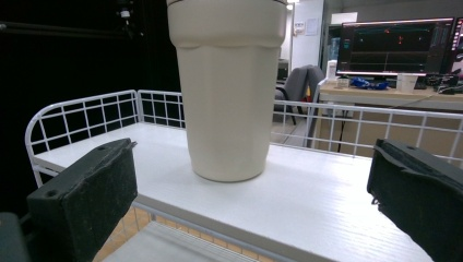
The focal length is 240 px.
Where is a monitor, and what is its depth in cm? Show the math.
Position in the image: (395, 46)
Edges: (395, 21), (395, 71)
Span in the image = 71 - 21 = 50 px
Physical span ~ 31.9 cm
Distance = focal length * physical span / span in the image = 240 * 31.9 / 50 = 153.1 cm
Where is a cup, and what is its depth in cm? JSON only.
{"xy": [227, 93], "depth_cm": 16.7}
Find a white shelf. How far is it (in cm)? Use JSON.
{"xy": [328, 210], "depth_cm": 16.2}
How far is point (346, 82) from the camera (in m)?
1.508
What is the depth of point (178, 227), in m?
0.424
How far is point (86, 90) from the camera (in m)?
1.135
